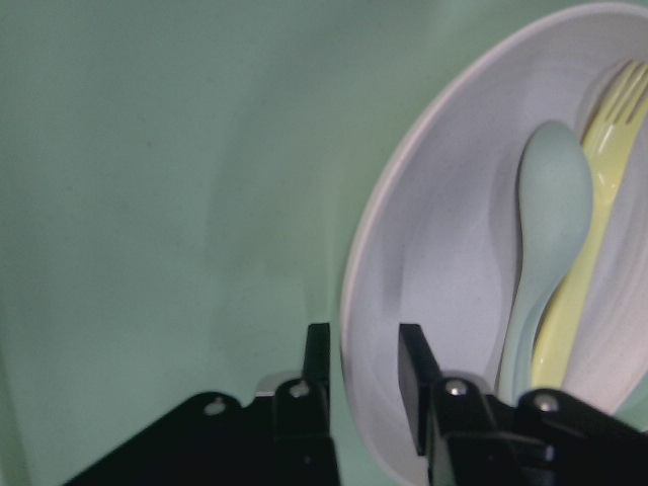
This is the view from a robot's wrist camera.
Need depth of the spot at x=59, y=200 from the camera. Answer in cm.
About 12.2cm.
How far does the camera sit from the spot at x=426, y=403? Answer in cm.
About 12.2cm.
In this photo, does the spot at x=48, y=213 lie less than 30cm from the point the shot was taken from? Reply YES or NO.
YES.
Estimate how far from the lens the spot at x=285, y=136 is. Answer in cm.
About 14.3cm.
How far is the spot at x=400, y=424 from me, looking through this camera? Answer in cm.
About 18.6cm.
Depth to the spot at x=35, y=132, please. Answer in cm.
About 11.5cm.
the depth at the spot at x=471, y=328? Answer in cm.
About 20.3cm.
I'm wondering how far the spot at x=426, y=403 is from the spot at x=471, y=328. Answer in cm.
About 8.8cm.
